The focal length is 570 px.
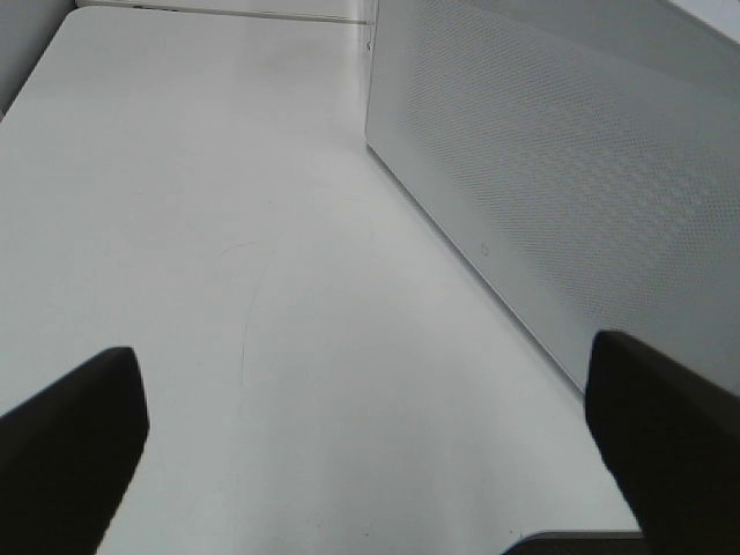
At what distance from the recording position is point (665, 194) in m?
0.281

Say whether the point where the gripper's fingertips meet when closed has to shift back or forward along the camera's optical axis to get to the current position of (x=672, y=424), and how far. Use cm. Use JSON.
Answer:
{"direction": "back", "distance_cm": 2.8}

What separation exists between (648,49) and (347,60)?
424 millimetres

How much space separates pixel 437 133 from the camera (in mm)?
435

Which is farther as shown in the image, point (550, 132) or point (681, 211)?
point (550, 132)

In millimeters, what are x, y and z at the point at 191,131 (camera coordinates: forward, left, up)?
(543, 167, 115)

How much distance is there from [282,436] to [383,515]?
0.251 feet

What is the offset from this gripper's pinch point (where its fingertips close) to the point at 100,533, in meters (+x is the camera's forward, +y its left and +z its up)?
(-0.018, 0.048, -0.019)

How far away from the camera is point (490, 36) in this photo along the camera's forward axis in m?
0.351

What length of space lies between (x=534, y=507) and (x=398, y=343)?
13.3 centimetres

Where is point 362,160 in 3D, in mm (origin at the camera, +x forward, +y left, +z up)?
(533, 5, 86)

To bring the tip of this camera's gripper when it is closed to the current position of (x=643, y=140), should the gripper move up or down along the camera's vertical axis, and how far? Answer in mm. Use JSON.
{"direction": "up", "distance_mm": 87}

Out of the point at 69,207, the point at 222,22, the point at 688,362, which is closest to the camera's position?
the point at 688,362

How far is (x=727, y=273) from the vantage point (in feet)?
0.870

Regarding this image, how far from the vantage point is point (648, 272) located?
1.002 ft

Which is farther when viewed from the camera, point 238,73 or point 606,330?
point 238,73

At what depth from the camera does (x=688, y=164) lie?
0.871 feet

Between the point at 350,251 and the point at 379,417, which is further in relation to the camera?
the point at 350,251

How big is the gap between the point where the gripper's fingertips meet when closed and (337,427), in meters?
0.256

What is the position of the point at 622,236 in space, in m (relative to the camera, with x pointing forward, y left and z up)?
(0.313, -0.139, 0.009)

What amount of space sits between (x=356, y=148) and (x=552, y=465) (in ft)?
1.058

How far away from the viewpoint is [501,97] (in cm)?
36.0

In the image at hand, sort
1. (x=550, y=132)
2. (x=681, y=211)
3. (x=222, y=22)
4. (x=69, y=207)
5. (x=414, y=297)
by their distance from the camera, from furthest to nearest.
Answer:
1. (x=222, y=22)
2. (x=69, y=207)
3. (x=414, y=297)
4. (x=550, y=132)
5. (x=681, y=211)

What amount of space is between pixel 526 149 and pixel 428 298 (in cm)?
13.7

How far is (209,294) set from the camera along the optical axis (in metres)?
0.423

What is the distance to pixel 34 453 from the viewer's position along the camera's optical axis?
0.084 m

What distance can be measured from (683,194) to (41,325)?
15.77 inches
